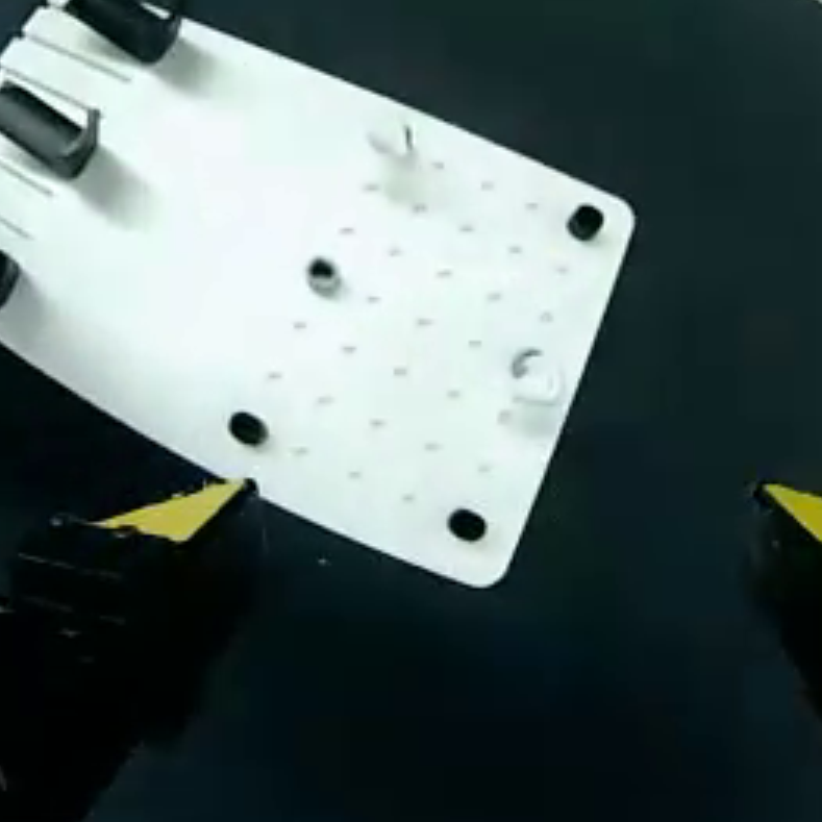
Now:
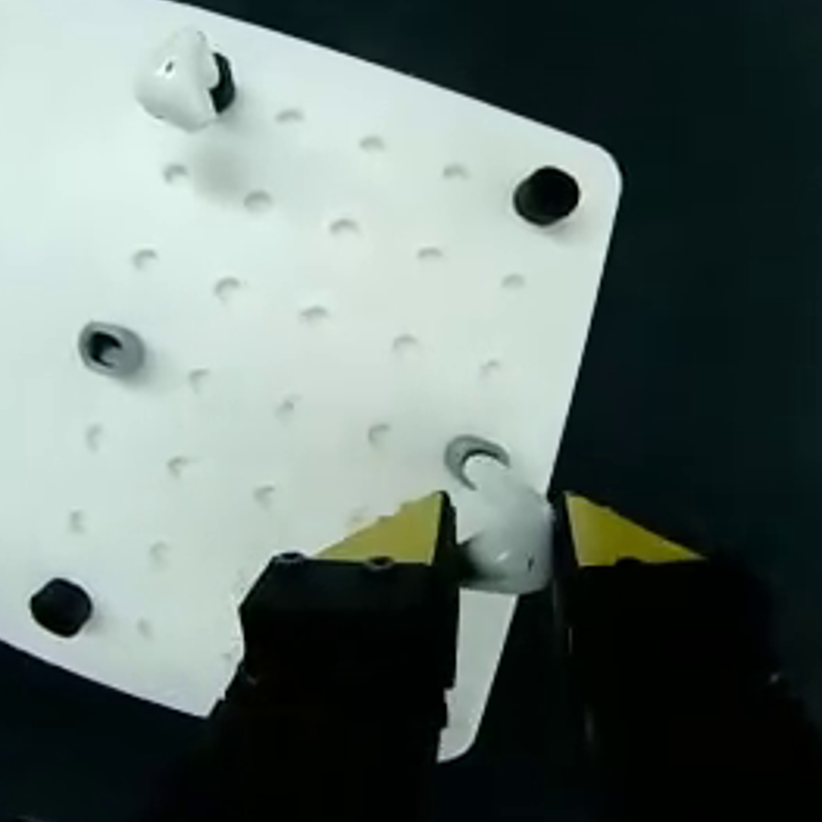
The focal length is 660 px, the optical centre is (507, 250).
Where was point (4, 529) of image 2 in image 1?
[217, 377]
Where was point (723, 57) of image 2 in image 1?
[713, 153]
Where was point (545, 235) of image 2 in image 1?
[583, 246]
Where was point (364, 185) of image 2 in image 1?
[479, 207]
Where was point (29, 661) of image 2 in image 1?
[196, 469]
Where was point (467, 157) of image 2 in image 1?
[540, 199]
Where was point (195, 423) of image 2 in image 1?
[365, 326]
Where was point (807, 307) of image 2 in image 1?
[764, 318]
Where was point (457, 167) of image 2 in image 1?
[534, 203]
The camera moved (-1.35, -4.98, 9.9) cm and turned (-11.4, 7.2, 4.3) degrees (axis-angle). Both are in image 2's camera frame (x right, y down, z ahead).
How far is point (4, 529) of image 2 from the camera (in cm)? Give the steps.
In image 1: (217, 377)
Lens distortion: too large to triangulate
Depth: about 10.6 cm
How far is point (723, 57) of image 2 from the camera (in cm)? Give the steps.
In image 1: (713, 153)
Lens distortion: too large to triangulate
Depth: about 18.8 cm
